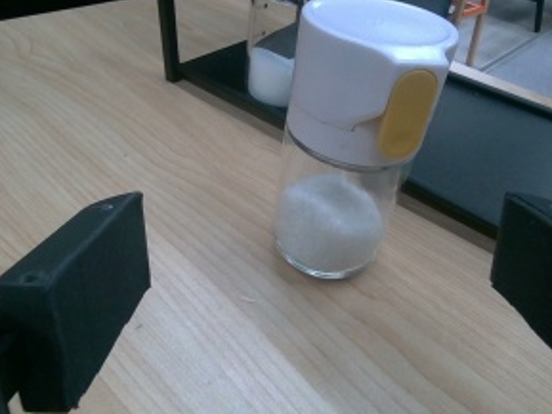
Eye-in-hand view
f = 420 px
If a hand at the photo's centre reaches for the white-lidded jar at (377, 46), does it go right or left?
right

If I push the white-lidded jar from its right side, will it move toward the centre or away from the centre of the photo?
toward the centre

